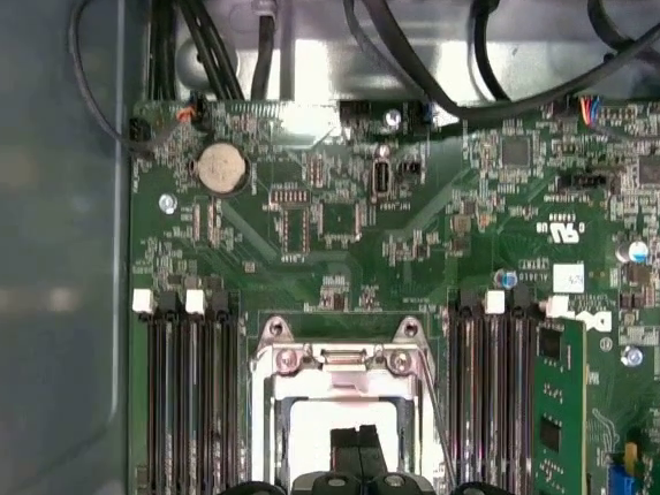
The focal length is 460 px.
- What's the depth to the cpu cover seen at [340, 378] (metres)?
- 0.183 metres
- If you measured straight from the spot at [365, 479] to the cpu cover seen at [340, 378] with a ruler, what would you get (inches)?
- 2.7 inches
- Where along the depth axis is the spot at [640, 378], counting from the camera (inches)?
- 7.4 inches
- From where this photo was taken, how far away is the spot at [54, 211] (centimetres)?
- 14.6 centimetres
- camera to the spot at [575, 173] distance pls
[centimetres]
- 19.1 centimetres
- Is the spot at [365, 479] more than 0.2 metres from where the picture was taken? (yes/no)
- no
